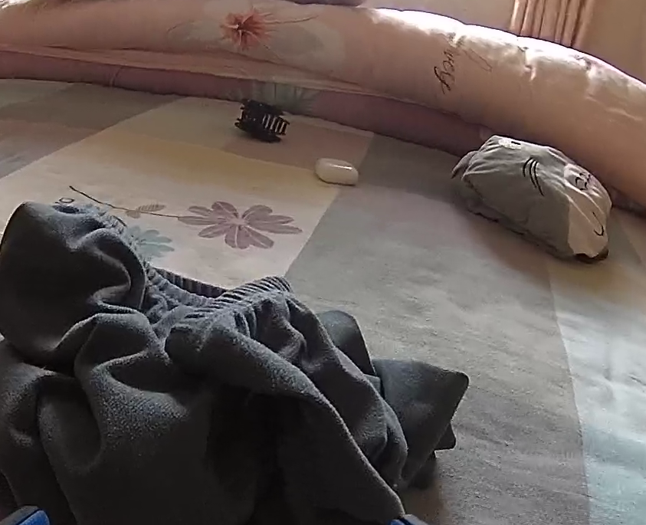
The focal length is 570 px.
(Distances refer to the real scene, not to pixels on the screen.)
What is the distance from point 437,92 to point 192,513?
0.809 m

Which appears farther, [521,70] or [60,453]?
[521,70]

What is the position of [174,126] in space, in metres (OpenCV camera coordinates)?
(-0.210, -0.207, 0.811)

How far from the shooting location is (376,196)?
672 mm

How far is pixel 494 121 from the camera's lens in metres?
0.872

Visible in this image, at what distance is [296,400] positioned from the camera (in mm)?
196

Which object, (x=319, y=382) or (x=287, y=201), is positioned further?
(x=287, y=201)

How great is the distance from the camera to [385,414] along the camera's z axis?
10.21 inches

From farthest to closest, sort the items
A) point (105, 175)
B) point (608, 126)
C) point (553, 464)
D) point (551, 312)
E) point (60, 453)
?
point (608, 126) > point (105, 175) > point (551, 312) > point (553, 464) > point (60, 453)

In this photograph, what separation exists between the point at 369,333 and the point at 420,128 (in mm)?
590

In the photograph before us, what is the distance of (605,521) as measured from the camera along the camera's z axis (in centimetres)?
29.0

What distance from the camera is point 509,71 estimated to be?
86.2cm

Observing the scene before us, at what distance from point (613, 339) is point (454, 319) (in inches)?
7.04

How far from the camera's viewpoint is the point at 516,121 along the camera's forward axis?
861 mm

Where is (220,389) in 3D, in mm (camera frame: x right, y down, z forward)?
(-38, 47, 208)

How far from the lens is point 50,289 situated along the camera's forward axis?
0.817ft

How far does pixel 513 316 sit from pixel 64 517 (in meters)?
0.404

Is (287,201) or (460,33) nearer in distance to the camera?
(287,201)

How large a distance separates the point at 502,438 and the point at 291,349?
17.6cm

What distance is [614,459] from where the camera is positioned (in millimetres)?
341

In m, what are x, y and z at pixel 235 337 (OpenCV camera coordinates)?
(-0.032, 0.028, 0.209)

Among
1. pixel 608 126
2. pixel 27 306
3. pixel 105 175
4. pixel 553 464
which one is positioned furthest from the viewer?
pixel 608 126

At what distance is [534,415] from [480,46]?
71.3cm
